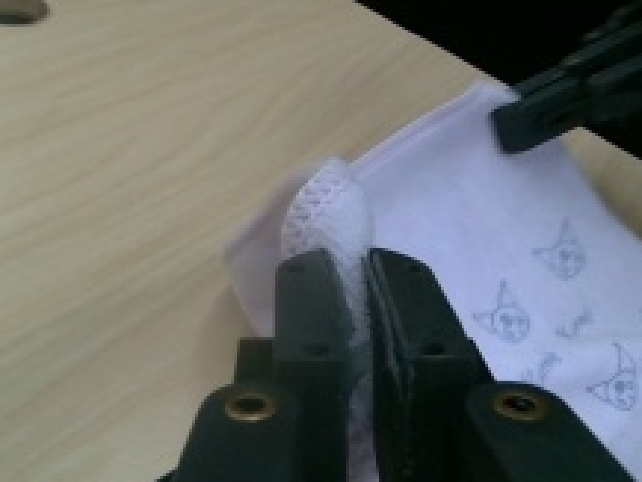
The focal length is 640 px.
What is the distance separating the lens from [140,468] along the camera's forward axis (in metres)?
0.20

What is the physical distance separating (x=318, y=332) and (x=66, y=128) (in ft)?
0.86

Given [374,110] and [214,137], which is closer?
[214,137]

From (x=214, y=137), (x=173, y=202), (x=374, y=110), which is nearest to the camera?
(x=173, y=202)

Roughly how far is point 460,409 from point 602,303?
0.791ft

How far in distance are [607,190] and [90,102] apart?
0.31m

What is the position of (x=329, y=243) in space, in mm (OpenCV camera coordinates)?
(2, 1, 123)

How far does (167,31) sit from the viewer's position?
40.4 centimetres

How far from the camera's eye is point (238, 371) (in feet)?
0.28

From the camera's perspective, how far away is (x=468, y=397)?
0.240 ft

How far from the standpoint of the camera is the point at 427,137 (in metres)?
0.27

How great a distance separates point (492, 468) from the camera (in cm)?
6.3

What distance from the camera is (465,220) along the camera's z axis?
0.28 metres

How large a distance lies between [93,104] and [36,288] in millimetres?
127

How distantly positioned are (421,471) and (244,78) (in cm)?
34.0

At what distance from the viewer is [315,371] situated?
79 mm

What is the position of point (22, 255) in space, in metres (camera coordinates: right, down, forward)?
(-0.115, 0.006, 0.241)

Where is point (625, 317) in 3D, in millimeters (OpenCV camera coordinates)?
(136, 35, 293)

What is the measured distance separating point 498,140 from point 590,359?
0.350ft

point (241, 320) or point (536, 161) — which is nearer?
point (241, 320)

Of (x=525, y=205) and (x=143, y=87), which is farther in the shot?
(x=143, y=87)

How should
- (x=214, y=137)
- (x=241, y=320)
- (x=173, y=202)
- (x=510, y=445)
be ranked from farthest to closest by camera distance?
(x=214, y=137) → (x=173, y=202) → (x=241, y=320) → (x=510, y=445)

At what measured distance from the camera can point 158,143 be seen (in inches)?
12.50
